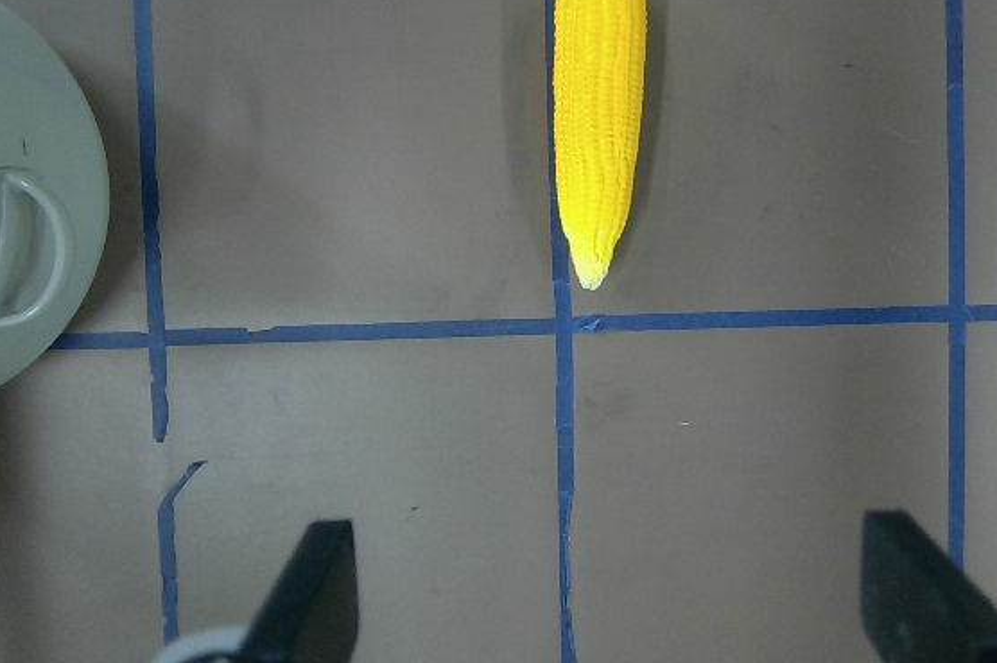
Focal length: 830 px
[request] How far off is the corn at (601, 135) from the hand's fingertips, in meters? Round it. Number only.
[reply] 0.31
